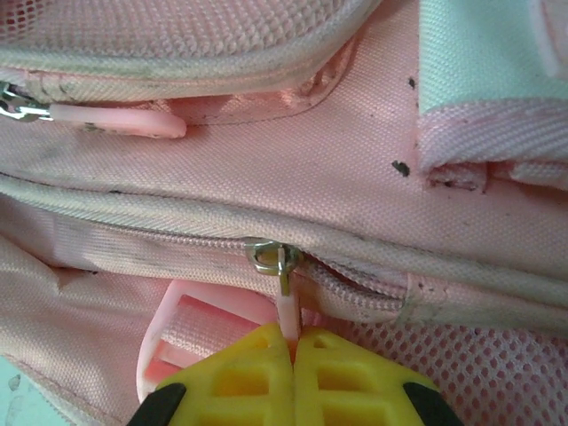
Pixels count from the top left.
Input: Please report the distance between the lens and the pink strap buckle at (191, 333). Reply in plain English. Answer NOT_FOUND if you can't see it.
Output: Around 3.4 in.
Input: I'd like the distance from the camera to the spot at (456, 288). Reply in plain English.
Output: Approximately 2.8 in.
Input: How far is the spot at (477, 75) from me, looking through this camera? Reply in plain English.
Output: Roughly 2.7 in.
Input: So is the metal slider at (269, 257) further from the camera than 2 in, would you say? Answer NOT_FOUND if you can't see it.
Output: yep
